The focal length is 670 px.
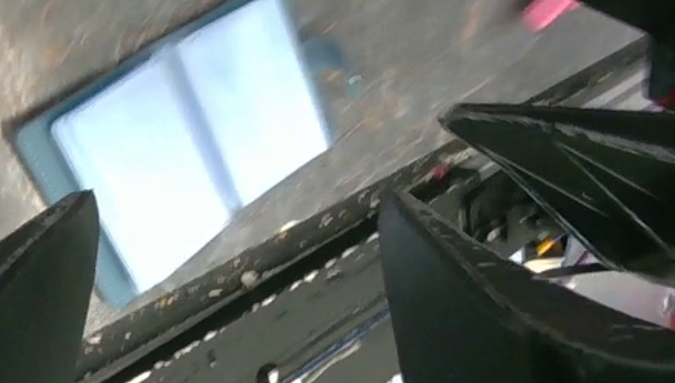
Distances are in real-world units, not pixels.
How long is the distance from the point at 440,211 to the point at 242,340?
0.179 m

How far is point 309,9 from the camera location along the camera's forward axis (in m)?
0.364

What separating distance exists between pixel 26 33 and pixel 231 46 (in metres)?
0.098

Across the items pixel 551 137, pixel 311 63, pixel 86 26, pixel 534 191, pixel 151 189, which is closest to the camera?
pixel 551 137

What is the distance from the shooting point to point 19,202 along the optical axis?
276 mm

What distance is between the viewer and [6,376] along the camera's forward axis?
89mm

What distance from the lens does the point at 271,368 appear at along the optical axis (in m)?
0.407

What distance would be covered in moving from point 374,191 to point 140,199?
0.598 feet

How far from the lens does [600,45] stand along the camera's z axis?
60.3cm

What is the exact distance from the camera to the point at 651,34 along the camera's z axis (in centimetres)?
30.1

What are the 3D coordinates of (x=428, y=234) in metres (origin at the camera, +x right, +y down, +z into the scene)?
(0.015, 0.007, 0.117)

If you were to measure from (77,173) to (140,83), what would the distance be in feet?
0.159

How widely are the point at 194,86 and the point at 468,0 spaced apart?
0.757ft

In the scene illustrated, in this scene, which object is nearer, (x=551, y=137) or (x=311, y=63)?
(x=551, y=137)

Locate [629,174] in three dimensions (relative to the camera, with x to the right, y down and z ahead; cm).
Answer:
(9.2, -0.6, 22.7)

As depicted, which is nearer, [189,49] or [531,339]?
[531,339]

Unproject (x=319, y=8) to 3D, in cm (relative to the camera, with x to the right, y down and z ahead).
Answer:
(-1.1, -10.3, 36.9)

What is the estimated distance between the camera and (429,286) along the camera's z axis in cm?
11.4

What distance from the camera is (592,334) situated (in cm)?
7.9

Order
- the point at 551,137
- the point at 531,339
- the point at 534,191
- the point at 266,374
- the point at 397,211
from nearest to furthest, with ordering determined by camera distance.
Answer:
the point at 531,339, the point at 397,211, the point at 551,137, the point at 534,191, the point at 266,374

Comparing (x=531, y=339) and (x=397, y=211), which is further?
(x=397, y=211)

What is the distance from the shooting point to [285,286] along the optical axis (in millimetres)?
402

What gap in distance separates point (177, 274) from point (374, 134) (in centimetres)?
15.5
